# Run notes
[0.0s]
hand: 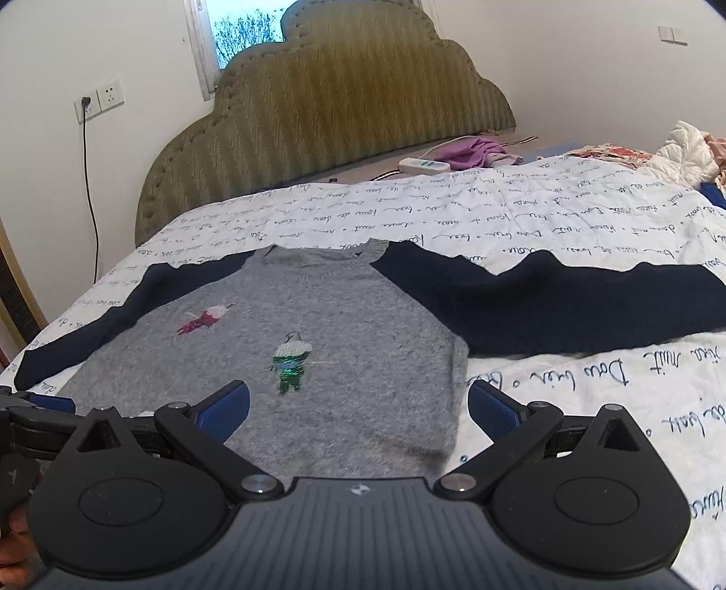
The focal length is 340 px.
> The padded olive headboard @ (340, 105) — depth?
The estimated depth of the padded olive headboard @ (340, 105) from the camera is 45.4 inches.
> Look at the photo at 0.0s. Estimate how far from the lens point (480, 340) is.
The z-distance from the camera to point (480, 340) is 10.1 inches.
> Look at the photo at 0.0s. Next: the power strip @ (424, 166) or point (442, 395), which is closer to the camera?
Between the power strip @ (424, 166) and point (442, 395), the one closer to the camera is point (442, 395).
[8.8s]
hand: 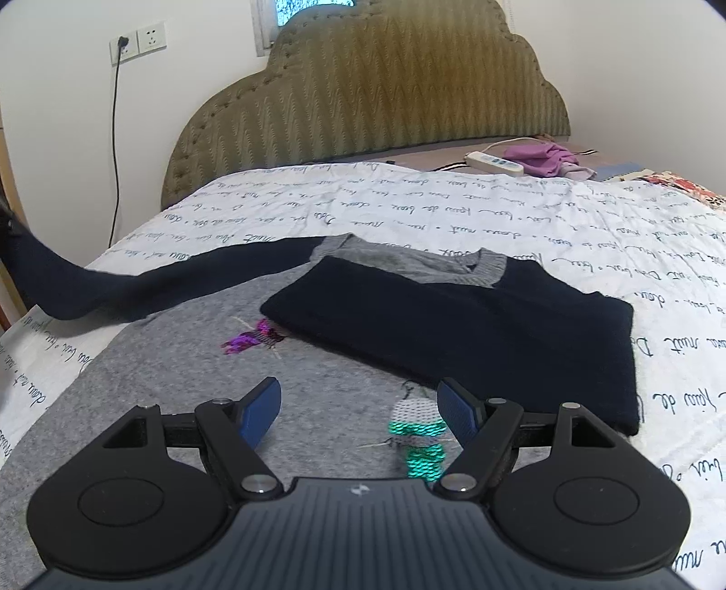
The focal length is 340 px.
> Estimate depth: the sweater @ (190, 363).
The sweater @ (190, 363) has a depth from the camera of 9.5 inches.
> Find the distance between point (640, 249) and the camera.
Point (640, 249) has a depth from the camera of 13.5 inches.
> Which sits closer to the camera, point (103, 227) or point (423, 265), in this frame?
Depth-wise, of point (103, 227) and point (423, 265), the nearer is point (423, 265).
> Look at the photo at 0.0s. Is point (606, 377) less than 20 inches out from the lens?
Yep.
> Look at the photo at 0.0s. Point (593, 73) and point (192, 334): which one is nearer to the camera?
Between point (593, 73) and point (192, 334), the one closer to the camera is point (192, 334).
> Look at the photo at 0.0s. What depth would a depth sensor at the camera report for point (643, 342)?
The distance from the camera to point (643, 342) is 8.2 inches.
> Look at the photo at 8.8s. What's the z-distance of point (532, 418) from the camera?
The depth of point (532, 418) is 3.4 inches.
